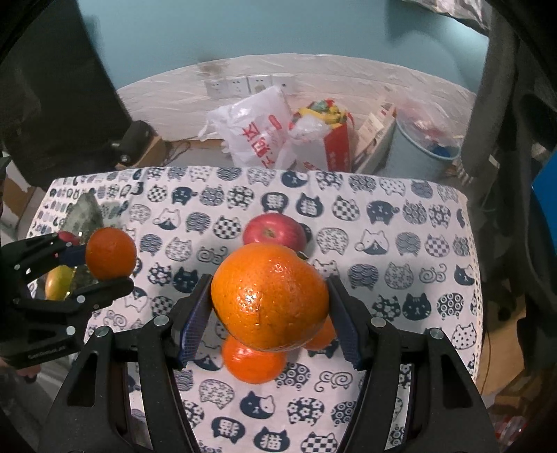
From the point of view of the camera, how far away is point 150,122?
0.861 meters

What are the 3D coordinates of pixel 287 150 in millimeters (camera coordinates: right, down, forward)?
(66, -271, 738)

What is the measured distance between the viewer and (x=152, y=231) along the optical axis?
0.305 metres

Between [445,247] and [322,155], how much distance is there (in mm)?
433

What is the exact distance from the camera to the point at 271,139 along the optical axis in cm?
68.1

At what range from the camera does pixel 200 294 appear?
0.094 m

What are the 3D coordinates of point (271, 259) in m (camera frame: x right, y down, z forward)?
(0.001, 0.014, 0.092)

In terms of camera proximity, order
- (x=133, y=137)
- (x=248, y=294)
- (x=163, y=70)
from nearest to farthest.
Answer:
(x=248, y=294) < (x=163, y=70) < (x=133, y=137)

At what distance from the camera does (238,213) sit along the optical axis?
30.3 centimetres

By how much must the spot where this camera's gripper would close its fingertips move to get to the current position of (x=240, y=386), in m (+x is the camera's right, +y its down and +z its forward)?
(-0.034, 0.149, 0.066)

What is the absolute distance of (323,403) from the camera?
0.175m

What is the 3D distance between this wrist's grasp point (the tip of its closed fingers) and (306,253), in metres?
0.151

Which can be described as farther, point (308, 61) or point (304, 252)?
point (308, 61)

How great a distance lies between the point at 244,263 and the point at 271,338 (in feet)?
0.116

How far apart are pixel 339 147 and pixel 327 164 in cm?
6.6

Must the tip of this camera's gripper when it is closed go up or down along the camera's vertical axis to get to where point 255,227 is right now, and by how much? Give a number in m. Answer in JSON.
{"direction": "up", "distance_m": 0.035}

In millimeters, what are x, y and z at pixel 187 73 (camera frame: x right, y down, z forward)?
(-310, -581, 626)

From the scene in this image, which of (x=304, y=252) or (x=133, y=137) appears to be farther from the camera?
(x=133, y=137)

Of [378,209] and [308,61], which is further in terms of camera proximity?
[308,61]

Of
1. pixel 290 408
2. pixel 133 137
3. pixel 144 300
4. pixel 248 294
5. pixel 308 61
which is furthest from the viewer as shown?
pixel 133 137

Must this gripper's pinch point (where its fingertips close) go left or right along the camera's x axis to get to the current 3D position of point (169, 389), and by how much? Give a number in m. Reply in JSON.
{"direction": "left", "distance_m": 0.029}

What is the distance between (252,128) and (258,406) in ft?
2.294

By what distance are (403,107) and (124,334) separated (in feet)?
2.385

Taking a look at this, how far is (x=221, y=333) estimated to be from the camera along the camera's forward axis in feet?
0.774

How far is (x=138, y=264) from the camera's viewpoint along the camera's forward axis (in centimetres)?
27.8

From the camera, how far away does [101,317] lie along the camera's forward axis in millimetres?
231

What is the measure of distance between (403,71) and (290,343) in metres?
0.778
